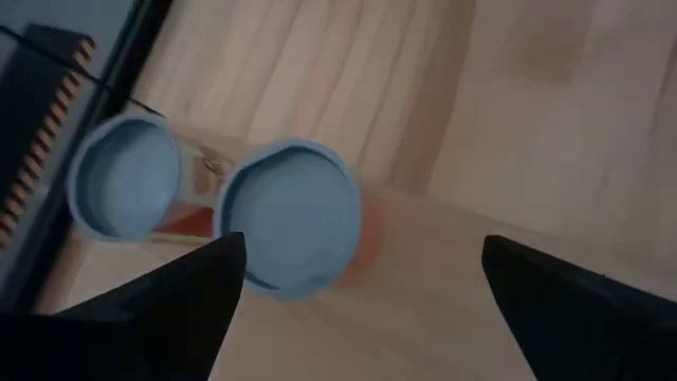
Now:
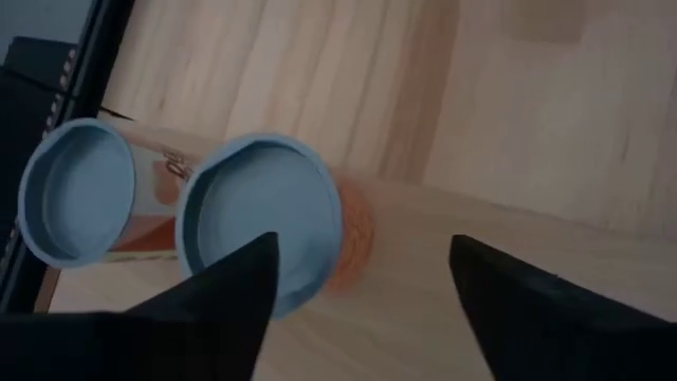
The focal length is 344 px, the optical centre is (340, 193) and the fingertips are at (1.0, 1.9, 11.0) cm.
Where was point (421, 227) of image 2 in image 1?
[426, 233]
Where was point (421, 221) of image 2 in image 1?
[426, 228]
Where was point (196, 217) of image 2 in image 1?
[230, 209]
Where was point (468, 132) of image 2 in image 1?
[470, 152]
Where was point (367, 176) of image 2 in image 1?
[377, 183]
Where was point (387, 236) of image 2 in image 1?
[394, 239]
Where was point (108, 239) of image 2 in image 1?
[150, 221]
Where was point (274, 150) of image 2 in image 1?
[307, 156]
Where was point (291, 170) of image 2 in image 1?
[321, 174]
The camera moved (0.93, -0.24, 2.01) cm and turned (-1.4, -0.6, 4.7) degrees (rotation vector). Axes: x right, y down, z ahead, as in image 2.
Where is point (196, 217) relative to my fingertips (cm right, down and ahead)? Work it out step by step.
In image 1: (230, 209)
Lens distortion: small
Corrected for the turn = (230, 209) rotated by (1.4, 0.6, -4.7) degrees = (235, 209)
Parallax in x = 235 − 196 = 39 px
Pixels from centre = 235 − 340 = -105 px
Depth = (focal length × move right − pixels from centre × move ahead) ÷ parallax = (344 × 0.93 − (-105) × 2.01) ÷ 39 = (319.92 − (-211.05)) ÷ 39 = 530.97 ÷ 39 = 13.6 cm
Right of the camera = (x − centre x) × depth ÷ focal length = (196 − 340) × 13.6 ÷ 344 = -5.7 cm
Down from the camera = (y − centre y) × depth ÷ focal length = (217 − 193) × 13.6 ÷ 344 = 0.9 cm
Offset = (right, down, depth) − fingertips = (-5.7, 0.9, 13.6) − (1.0, 1.9, 11.0) = (-6.7, -1.0, 2.6) cm
Between the fingers? no
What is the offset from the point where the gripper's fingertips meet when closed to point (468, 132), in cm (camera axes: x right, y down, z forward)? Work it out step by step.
In image 1: (470, 152)
Lens distortion: small
Corrected for the turn = (470, 152) rotated by (1.4, 0.6, -4.7) degrees = (470, 133)
Parallax in x = 470 − 468 = 2 px, too small to triangulate
Depth ≈ 20.0 cm
Right of the camera = (x − centre x) × depth ÷ focal length = (468 − 340) × 20.0 ÷ 344 = 7.4 cm
Down from the camera = (y − centre y) × depth ÷ focal length = (132 − 193) × 20.0 ÷ 344 = -3.5 cm
Offset = (right, down, depth) − fingertips = (7.4, -3.5, 20.0) − (1.0, 1.9, 11.0) = (6.4, -5.4, 9.0) cm
Between the fingers? no
